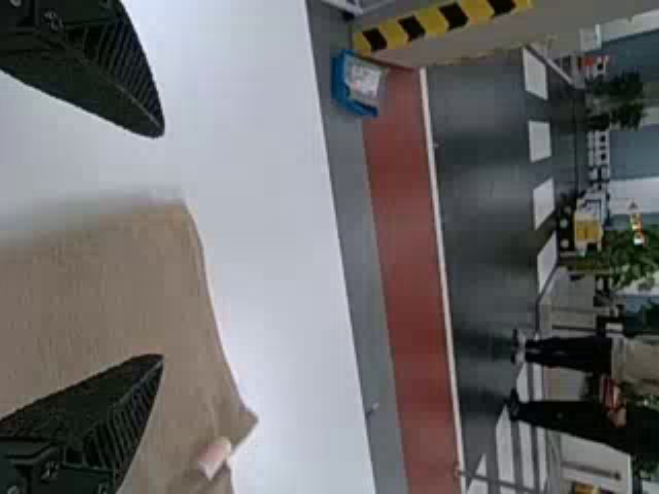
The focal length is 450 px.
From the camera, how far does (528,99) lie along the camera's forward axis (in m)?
5.995

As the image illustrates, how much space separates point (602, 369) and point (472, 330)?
174.2 cm

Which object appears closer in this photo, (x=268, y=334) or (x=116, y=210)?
(x=116, y=210)

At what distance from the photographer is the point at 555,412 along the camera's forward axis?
435.0 centimetres

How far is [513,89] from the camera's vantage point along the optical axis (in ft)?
17.288

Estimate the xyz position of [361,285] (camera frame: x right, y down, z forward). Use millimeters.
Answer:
(155, 184, 2166)

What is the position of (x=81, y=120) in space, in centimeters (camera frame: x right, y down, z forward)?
(-16.3, -8.3, 29.3)

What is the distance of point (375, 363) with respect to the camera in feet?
7.475

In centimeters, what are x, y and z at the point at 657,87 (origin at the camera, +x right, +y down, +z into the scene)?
(871.0, -423.7, 1152.1)

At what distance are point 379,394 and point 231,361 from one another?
6.713 feet

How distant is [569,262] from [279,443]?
846.6cm

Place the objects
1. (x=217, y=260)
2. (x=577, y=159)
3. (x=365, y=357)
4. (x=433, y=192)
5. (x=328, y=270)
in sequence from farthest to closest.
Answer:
(x=577, y=159)
(x=433, y=192)
(x=365, y=357)
(x=328, y=270)
(x=217, y=260)

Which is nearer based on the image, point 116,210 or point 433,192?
point 116,210

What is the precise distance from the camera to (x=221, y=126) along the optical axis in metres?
0.389

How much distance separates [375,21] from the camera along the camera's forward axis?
2.017 m

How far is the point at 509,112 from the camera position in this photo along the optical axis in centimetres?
503.4

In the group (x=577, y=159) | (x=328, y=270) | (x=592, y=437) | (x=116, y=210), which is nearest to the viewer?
(x=116, y=210)

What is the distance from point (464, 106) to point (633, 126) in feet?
36.991

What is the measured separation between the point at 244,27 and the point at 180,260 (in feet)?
0.755

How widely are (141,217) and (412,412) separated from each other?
8.555 ft

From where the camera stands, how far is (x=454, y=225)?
3335mm

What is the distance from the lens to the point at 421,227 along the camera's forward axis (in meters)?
2.801

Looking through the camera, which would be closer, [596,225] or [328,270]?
[328,270]
